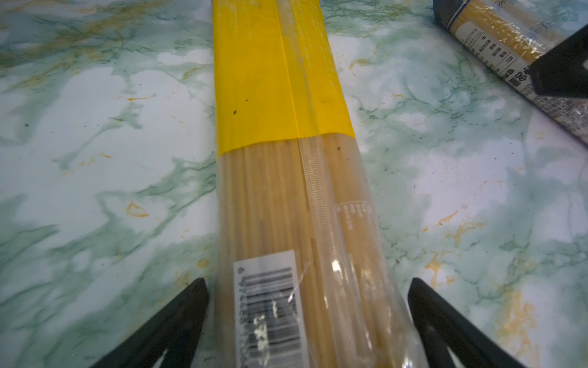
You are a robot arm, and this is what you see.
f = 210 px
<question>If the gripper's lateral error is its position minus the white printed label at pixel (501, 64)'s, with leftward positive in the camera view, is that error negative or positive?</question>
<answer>positive</answer>
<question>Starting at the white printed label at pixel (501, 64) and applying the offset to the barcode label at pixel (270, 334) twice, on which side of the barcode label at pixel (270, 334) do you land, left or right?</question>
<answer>left</answer>
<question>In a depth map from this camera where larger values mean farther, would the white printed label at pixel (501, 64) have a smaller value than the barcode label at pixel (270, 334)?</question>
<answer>no</answer>
